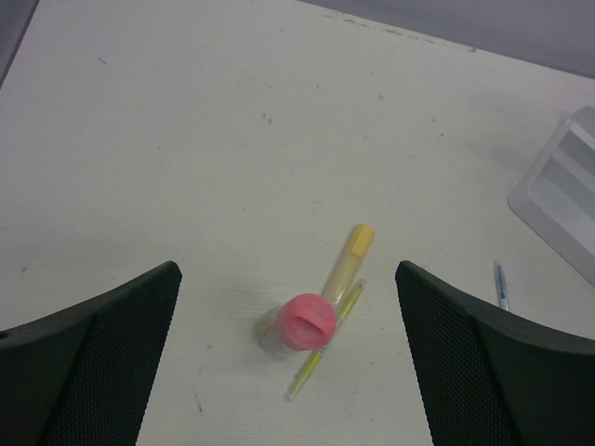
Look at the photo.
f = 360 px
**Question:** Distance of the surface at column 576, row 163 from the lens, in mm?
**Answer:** It's roughly 589 mm from the lens.

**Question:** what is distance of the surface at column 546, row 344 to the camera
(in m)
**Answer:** About 0.064 m from the camera.

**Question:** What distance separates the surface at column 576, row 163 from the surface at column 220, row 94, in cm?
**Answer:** That's roughly 57.3 cm.

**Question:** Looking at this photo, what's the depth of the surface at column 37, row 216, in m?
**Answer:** About 0.361 m.

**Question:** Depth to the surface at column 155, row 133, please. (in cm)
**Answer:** Approximately 42.6 cm.

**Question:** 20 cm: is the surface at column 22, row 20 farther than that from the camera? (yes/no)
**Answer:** Yes.

